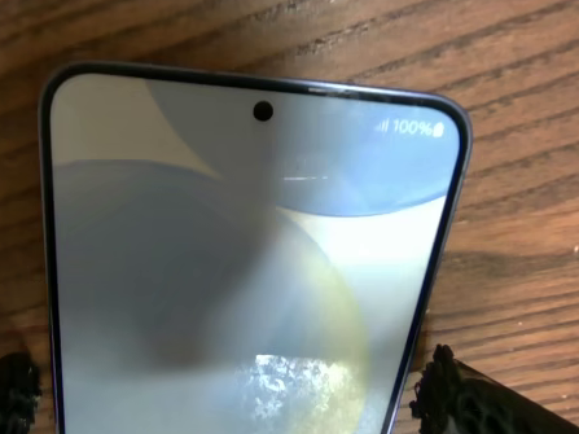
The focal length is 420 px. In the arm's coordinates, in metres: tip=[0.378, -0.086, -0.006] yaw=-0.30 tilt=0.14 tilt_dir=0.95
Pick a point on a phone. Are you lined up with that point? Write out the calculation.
Phone: pixel (250, 193)
Spot straight below the gripper: (231, 366)
Offset right in the picture ≈ 0.004 m
Offset up in the picture ≈ 0.041 m
Picture right, in the arm's axes = (cos(yaw), sin(yaw)) = (cos(-0.30), sin(-0.30)) = (0.955, -0.296)
Picture up, in the arm's axes = (-sin(yaw), cos(yaw)) = (0.296, 0.955)
Move = offset right * picture right + offset up * picture up = 0.004 * (0.955, -0.296) + 0.041 * (0.296, 0.955) = (0.016, 0.038) m
Goal = tip + move = (0.378, -0.086) + (0.016, 0.038) = (0.394, -0.048) m
Length of the move = sqrt(0.016^2 + 0.038^2) = 0.041 m
Lined up (within 0.02 m)? 0.041 >= 0.02, so no
